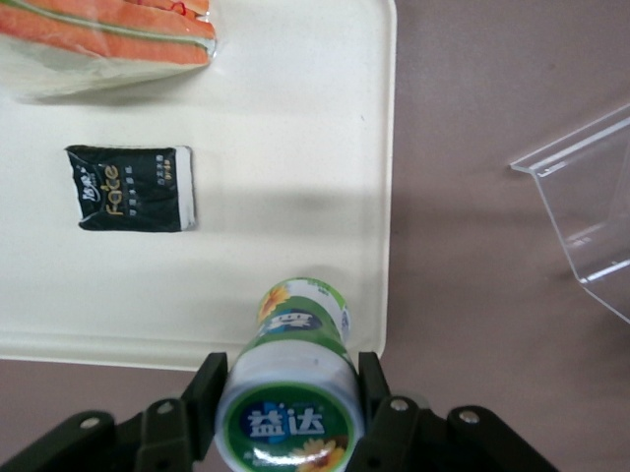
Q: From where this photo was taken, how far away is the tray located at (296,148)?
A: About 9.7 inches
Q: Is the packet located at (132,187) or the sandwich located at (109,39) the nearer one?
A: The sandwich
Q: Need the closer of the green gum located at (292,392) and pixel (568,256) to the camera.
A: The green gum located at (292,392)
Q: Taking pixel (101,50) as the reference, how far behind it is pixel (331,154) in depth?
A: About 2.8 inches
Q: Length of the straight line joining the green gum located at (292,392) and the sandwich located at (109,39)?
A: About 6.9 inches
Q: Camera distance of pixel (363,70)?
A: About 9.1 inches
